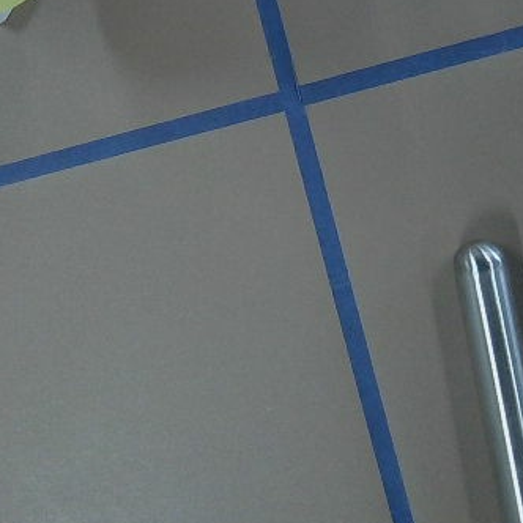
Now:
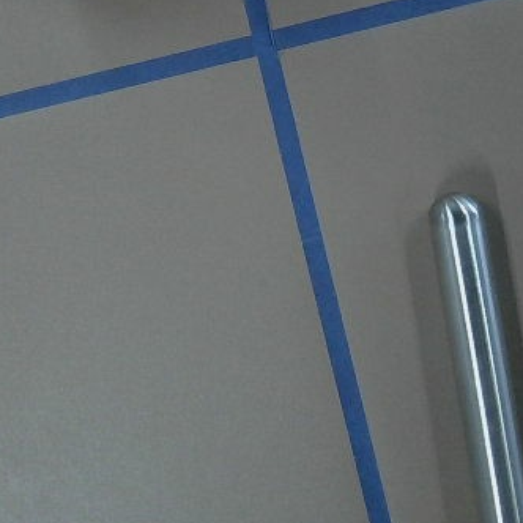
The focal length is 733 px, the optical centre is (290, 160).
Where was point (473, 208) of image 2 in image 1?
[496, 256]
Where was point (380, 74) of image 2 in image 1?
[403, 126]
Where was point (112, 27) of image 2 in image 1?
[147, 87]
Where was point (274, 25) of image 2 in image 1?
[301, 82]
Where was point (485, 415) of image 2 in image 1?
[513, 453]
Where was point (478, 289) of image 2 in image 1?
[503, 334]
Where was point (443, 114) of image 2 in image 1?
[465, 162]
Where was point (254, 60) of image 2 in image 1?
[282, 115]
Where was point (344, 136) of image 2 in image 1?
[369, 185]
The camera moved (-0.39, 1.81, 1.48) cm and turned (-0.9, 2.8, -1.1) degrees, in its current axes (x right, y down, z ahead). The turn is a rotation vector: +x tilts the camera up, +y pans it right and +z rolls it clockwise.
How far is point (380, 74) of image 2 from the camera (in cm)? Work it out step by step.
Same point in image 1: (403, 126)
Lens distortion: small
Without the rotation = (403, 126) rotated by (0.9, -2.8, 1.1) degrees = (367, 117)
Parallax in y = 117 - 74 = 43 px
Pixels from centre = 117 - 160 = -43 px
Depth = (focal length * move down - pixels from centre * move ahead) / parallax = (733 * 1.81 - (-43) * 1.48) / 43 = (1326.73 - (-63.64)) / 43 = 1390.37 / 43 = 32.3 cm
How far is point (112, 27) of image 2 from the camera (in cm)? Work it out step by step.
Same point in image 1: (147, 87)
Lens distortion: small
Without the rotation = (147, 87) rotated by (0.9, -2.8, 1.1) degrees = (111, 71)
Parallax in y = 71 - 27 = 44 px
Pixels from centre = 71 - 160 = -89 px
Depth = (focal length * move down - pixels from centre * move ahead) / parallax = (733 * 1.81 - (-89) * 1.48) / 44 = (1326.73 - (-131.72)) / 44 = 1458.45 / 44 = 33.1 cm
